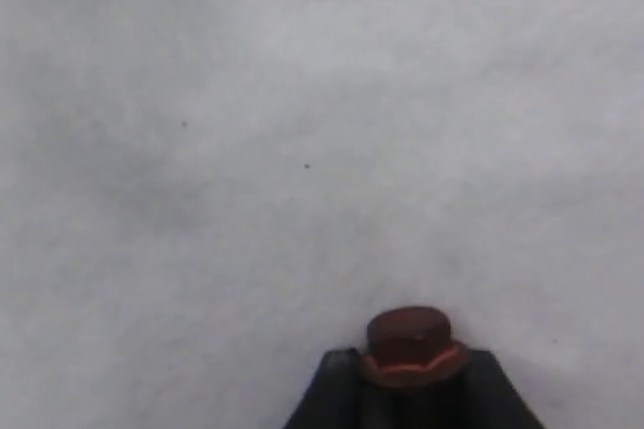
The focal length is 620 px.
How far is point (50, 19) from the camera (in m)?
0.11
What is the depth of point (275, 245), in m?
0.11
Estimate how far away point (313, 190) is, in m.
0.11
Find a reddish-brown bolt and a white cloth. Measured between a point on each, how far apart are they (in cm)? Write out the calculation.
Reddish-brown bolt: at (408, 338), depth ~ 10.3 cm
White cloth: at (373, 116), depth ~ 10.8 cm
Offset in the image plane ~ 3.8 cm
Depth offset = 10.8 - 10.3 = 0.5 cm
Straight-line distance = sqrt(offset in the image plane**2 + depth offset**2) = sqrt(3.8**2 + 0.5**2) = 3.8 cm
